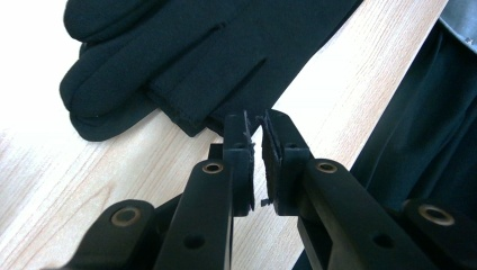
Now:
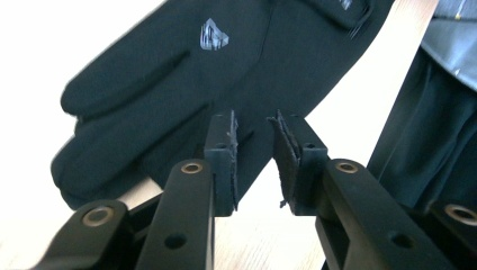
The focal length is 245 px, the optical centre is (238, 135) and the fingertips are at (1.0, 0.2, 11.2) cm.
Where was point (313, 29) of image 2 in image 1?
out of view
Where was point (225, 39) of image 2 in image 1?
out of view
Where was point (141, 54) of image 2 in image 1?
out of view
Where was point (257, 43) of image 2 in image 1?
out of view
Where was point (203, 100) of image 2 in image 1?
[213, 22]
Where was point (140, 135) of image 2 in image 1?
[147, 59]
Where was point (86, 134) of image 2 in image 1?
[92, 57]
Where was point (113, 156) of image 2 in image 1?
[121, 81]
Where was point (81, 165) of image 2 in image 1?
[90, 90]
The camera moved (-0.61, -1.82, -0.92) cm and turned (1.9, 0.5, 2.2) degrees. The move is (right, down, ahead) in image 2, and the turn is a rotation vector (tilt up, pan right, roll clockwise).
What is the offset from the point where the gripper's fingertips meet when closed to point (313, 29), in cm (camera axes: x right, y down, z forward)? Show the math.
Same point in image 1: out of view, so can't triangulate
Depth by eye ≈ 15.6 cm
Right of the camera = (x - centre x) * depth / focal length = (313 - 238) * 15.6 / 245 = 4.8 cm
Down from the camera = (y - centre y) * depth / focal length = (29 - 135) * 15.6 / 245 = -6.7 cm
Offset = (right, down, depth) - fingertips = (4.8, -6.7, 15.6) - (1.0, 0.2, 11.2) = (3.8, -6.9, 4.4) cm
If I closed now, would that point be between the fingertips? no
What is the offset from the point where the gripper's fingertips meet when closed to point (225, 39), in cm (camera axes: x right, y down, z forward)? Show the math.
Same point in image 1: out of view, so can't triangulate
Depth by eye ≈ 13.2 cm
Right of the camera = (x - centre x) * depth / focal length = (225 - 238) * 13.2 / 245 = -0.7 cm
Down from the camera = (y - centre y) * depth / focal length = (39 - 135) * 13.2 / 245 = -5.2 cm
Offset = (right, down, depth) - fingertips = (-0.7, -5.2, 13.2) - (1.0, 0.2, 11.2) = (-1.7, -5.4, 2.0) cm
If I closed now, would that point be between the fingertips? no
